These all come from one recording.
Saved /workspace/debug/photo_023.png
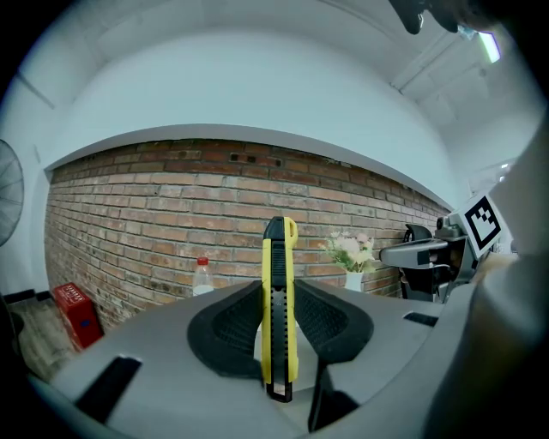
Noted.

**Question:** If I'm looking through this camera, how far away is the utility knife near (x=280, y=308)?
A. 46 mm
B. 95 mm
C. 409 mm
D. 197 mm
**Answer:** B. 95 mm

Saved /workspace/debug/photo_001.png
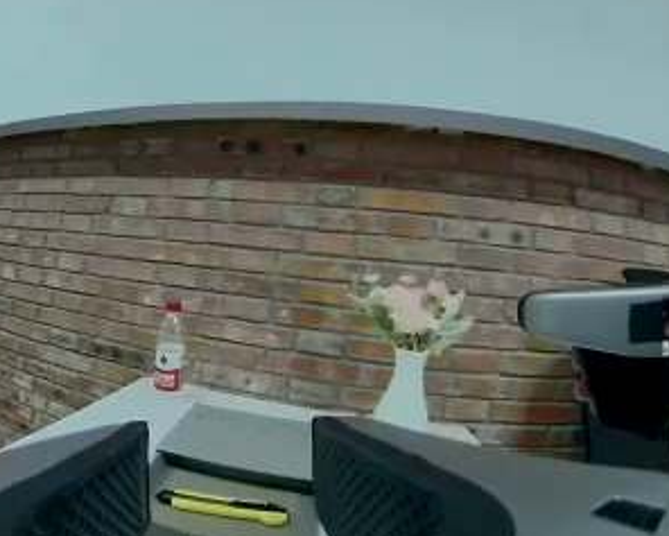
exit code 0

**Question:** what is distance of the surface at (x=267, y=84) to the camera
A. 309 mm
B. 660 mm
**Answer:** B. 660 mm

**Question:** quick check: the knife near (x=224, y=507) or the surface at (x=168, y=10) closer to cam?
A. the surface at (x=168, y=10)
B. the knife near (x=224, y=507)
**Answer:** B. the knife near (x=224, y=507)

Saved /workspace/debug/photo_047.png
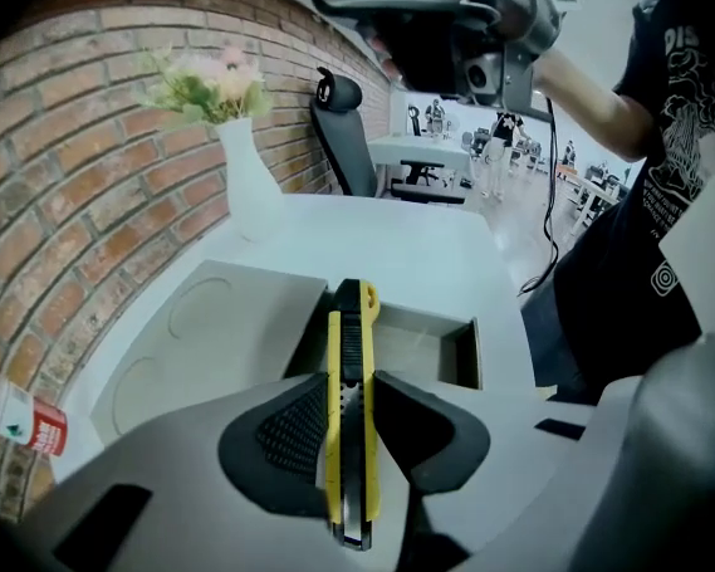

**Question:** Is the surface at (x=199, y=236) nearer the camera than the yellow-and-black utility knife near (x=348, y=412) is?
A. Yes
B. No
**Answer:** B. No

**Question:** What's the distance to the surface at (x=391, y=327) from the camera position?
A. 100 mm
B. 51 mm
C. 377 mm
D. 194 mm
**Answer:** D. 194 mm

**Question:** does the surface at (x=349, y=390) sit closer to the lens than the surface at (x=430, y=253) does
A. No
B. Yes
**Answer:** B. Yes

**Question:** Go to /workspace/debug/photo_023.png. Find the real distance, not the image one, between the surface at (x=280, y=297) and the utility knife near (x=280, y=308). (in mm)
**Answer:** 10 mm.

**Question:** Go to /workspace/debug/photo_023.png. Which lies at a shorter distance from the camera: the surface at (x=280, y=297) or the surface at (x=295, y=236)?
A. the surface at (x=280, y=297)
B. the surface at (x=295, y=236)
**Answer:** A. the surface at (x=280, y=297)

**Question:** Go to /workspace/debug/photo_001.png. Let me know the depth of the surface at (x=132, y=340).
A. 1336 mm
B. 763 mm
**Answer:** B. 763 mm

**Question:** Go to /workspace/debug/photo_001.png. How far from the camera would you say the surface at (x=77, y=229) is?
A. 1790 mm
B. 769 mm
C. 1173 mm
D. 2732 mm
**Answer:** B. 769 mm

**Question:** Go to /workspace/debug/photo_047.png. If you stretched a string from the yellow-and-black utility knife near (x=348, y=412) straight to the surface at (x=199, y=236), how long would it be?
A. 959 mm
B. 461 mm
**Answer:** B. 461 mm

